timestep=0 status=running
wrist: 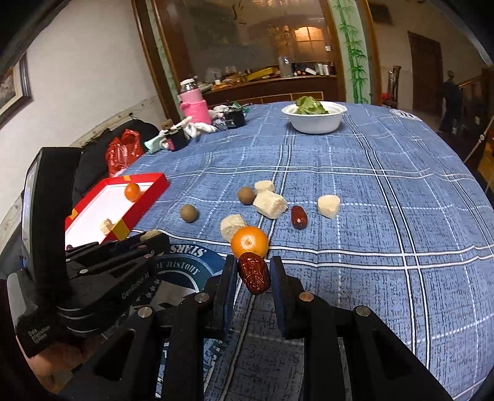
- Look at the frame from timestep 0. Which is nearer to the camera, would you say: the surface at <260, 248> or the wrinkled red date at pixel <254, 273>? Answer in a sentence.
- The wrinkled red date at pixel <254, 273> is the nearer one.
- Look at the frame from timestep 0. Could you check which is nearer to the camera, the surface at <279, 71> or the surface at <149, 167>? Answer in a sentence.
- The surface at <149, 167> is the nearer one.
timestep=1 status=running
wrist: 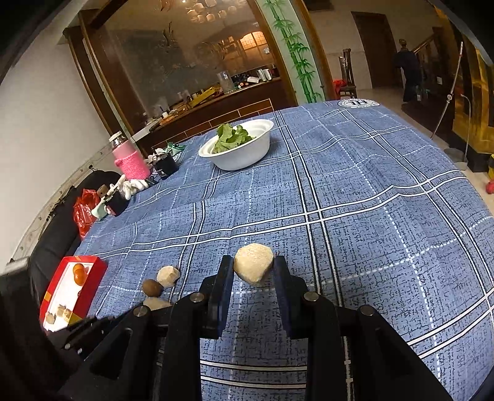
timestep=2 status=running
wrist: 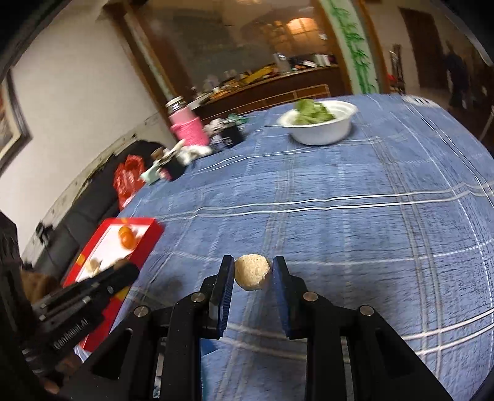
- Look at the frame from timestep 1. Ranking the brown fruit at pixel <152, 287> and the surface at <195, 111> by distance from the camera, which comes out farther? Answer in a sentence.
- The surface at <195, 111>, it's more distant.
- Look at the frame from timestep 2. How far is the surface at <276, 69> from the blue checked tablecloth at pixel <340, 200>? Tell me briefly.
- About 107.2 cm.
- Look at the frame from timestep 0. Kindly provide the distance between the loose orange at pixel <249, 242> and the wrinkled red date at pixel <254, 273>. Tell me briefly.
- Looks like 4.2 cm.
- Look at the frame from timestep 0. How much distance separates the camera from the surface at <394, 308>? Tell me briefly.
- Estimated at 9.5 cm.
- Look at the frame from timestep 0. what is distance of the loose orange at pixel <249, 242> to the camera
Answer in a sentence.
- It's 14.7 cm away.
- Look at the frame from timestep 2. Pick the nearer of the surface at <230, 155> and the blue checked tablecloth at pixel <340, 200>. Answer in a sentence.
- The blue checked tablecloth at pixel <340, 200> is the nearer one.
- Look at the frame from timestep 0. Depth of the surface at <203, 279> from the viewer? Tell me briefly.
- 15.3 cm or so.
